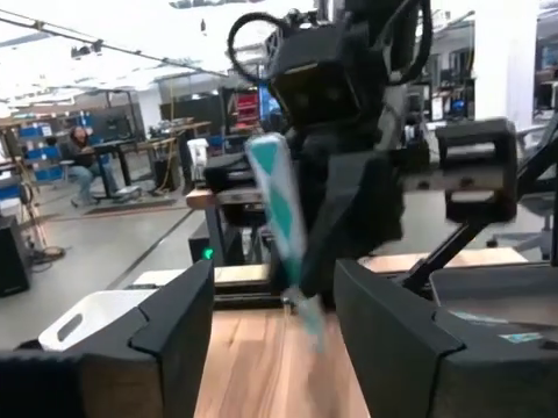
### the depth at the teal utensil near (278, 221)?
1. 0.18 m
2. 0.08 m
1

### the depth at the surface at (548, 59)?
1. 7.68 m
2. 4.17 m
2

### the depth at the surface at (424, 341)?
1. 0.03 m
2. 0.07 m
2

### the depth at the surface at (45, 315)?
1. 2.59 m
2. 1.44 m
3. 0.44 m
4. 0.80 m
1

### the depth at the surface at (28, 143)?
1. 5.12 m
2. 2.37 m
1

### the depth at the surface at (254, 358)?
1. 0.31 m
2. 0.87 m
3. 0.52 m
3

